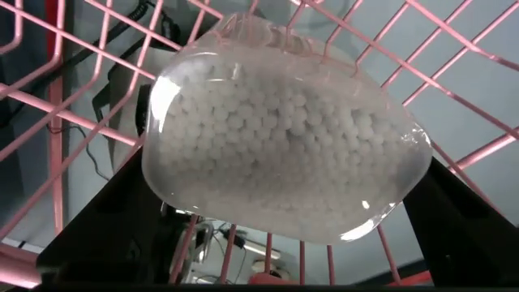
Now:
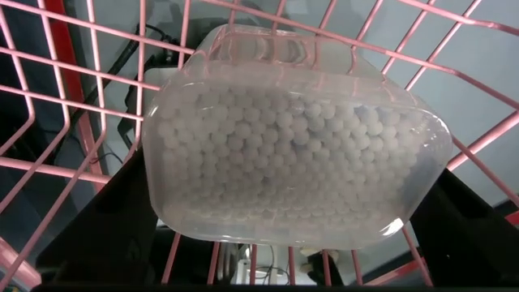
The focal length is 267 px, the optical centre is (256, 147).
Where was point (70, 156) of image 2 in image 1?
[30, 120]
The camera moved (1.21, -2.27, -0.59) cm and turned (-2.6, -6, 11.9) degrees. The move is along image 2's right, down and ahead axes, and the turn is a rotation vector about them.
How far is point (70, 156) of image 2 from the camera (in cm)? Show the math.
Match in image 1: (30, 120)
Lens distortion: small
With the camera's turn undone = (30, 120) rotated by (2.6, 6, -11.9) degrees = (72, 151)
Parallax in y = 151 − 156 = -5 px, too small to triangulate
Estimated depth ≈ 108.2 cm
